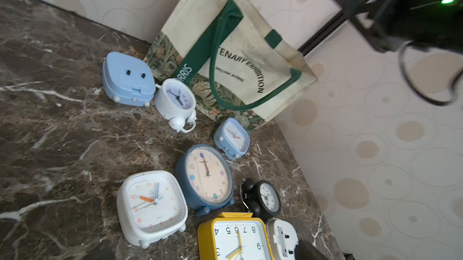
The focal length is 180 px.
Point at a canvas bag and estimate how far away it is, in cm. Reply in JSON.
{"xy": [215, 26], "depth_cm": 32.8}
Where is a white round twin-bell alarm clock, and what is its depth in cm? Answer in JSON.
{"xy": [175, 101], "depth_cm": 40.7}
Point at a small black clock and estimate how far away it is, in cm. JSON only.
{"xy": [259, 193], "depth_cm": 41.1}
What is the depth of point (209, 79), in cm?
38.0
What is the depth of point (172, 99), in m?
0.404
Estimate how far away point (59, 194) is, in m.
0.233
